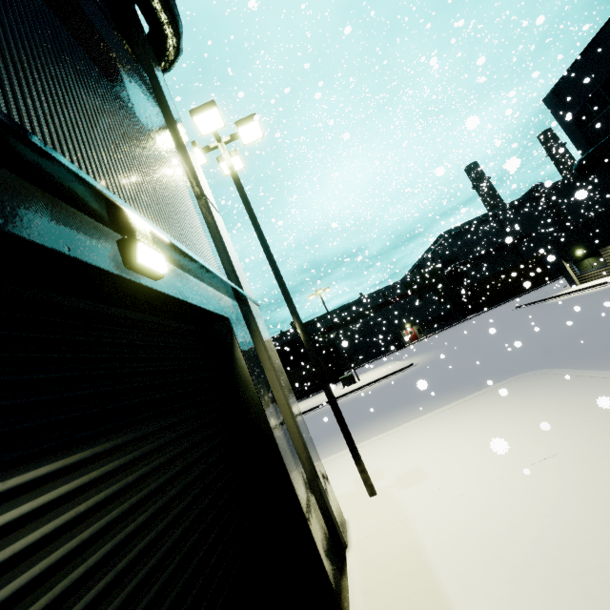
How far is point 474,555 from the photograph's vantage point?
13.1 ft

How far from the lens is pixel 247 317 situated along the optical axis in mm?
6113

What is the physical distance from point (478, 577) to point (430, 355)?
26.4m

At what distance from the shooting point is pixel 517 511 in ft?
14.6

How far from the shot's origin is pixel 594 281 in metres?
26.5

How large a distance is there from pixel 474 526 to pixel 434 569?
0.94 meters

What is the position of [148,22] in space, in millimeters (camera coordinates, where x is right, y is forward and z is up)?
(-4378, 8516, 7890)

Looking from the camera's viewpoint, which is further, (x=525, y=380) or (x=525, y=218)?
(x=525, y=218)

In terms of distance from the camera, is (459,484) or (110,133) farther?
(459,484)

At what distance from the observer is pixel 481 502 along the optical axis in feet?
16.2

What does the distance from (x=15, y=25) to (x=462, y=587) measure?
7.27 meters

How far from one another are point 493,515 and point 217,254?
6.53m

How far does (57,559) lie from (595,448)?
23.1 feet

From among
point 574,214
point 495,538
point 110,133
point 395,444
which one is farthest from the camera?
point 574,214

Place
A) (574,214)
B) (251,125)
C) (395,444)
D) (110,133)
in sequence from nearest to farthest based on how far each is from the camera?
1. (110,133)
2. (251,125)
3. (395,444)
4. (574,214)

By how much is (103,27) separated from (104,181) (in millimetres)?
4720

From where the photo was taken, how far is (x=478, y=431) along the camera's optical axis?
7.57 metres

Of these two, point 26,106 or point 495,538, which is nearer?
point 26,106

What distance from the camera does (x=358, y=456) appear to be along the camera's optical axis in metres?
6.84

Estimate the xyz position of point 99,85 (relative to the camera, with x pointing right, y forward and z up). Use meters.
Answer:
(-2.65, 3.94, 2.83)

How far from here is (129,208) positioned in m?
2.57

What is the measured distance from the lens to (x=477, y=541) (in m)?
4.20

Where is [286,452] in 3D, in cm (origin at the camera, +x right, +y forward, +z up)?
(-30, 496, -240)
